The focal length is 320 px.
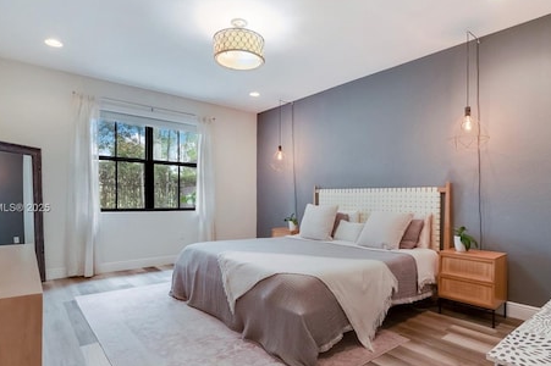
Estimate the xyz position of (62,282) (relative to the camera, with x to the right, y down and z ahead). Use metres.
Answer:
(-2.70, 1.28, 4.03)

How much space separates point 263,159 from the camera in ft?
19.9

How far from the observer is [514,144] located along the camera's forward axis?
116 inches

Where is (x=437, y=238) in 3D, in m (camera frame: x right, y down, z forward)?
(1.77, 0.61, 3.35)

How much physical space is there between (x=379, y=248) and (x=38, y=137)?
4.35 m

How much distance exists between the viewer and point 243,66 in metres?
2.96

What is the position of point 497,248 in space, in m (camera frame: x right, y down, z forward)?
(2.17, 0.64, 2.97)

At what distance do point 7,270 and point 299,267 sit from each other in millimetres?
1823

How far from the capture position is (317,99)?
5.00 metres

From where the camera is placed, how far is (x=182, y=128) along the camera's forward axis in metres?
5.33

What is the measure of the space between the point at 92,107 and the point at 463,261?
487 cm

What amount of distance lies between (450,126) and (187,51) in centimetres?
296

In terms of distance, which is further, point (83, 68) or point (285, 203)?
point (285, 203)

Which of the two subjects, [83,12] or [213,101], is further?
[213,101]

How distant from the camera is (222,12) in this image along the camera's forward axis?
9.43 ft

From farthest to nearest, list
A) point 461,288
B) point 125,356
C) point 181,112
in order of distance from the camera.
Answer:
point 181,112, point 461,288, point 125,356

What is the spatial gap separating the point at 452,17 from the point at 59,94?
15.1 ft

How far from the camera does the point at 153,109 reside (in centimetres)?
500

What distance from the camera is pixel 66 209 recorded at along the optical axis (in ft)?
14.0

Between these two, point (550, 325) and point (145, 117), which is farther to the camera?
point (145, 117)

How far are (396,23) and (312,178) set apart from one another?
8.26 feet

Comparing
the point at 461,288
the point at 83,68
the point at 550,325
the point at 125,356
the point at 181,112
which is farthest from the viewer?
the point at 181,112

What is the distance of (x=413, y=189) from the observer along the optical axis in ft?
11.9
